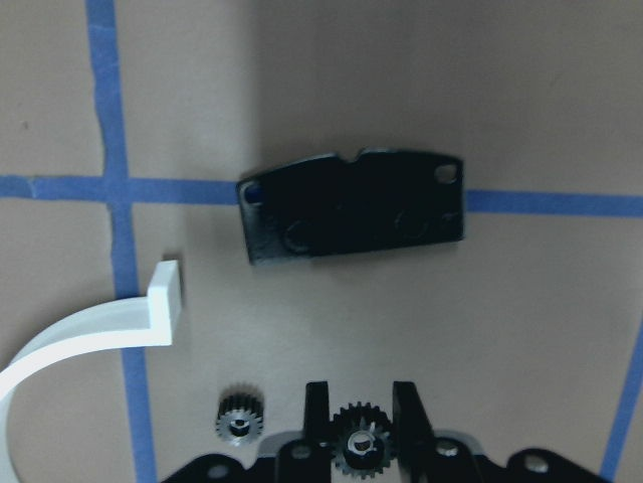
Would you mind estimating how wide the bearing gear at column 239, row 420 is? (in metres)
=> 0.020 metres
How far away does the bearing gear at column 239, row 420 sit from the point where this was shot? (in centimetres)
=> 21.4 centimetres
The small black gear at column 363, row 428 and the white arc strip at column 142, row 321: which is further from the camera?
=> the white arc strip
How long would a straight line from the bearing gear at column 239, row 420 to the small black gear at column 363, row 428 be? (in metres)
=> 0.086 metres
